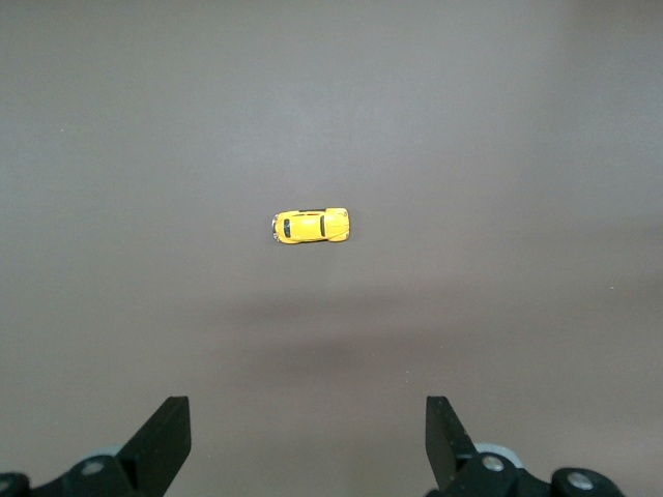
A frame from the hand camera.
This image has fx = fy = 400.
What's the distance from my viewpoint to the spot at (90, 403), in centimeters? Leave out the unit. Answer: 62.2
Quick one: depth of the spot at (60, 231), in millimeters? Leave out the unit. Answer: 582
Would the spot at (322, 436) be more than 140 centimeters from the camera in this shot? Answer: no
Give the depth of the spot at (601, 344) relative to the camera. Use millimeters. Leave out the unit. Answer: 626
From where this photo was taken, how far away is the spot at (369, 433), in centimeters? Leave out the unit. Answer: 63.9
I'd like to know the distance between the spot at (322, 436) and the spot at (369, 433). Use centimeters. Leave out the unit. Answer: 7.5
